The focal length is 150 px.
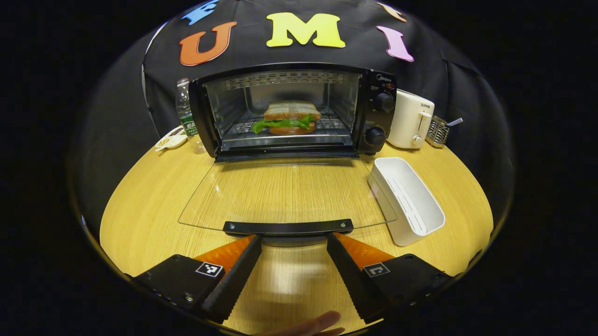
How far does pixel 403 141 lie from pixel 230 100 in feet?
1.366

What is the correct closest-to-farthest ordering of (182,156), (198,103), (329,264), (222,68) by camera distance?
(329,264) < (198,103) < (182,156) < (222,68)

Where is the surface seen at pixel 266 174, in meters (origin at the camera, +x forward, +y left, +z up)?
(0.252, 0.054, -0.008)

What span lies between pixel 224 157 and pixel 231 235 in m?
0.170

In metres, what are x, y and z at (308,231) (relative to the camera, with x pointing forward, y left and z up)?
(0.138, -0.011, -0.069)

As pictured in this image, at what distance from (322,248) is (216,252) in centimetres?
11.5

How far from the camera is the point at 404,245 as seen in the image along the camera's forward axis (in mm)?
130

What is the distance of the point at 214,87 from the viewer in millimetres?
194

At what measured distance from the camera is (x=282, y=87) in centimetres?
35.3

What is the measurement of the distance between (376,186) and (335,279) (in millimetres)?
160

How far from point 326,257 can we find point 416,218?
0.507ft

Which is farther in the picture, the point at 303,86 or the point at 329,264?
the point at 303,86

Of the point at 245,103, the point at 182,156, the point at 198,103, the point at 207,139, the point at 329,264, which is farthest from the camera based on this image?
the point at 245,103

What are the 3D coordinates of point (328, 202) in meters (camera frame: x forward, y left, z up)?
(0.203, -0.044, -0.051)

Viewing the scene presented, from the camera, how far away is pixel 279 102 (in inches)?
12.00

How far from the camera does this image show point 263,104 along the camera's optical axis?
1.254ft

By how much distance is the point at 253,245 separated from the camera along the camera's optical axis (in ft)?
0.381

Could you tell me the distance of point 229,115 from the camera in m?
0.276

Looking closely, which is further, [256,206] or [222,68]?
[222,68]

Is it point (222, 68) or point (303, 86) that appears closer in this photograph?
point (303, 86)

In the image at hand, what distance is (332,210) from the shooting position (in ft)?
0.630

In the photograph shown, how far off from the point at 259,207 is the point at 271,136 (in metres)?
0.141

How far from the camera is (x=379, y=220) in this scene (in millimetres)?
171
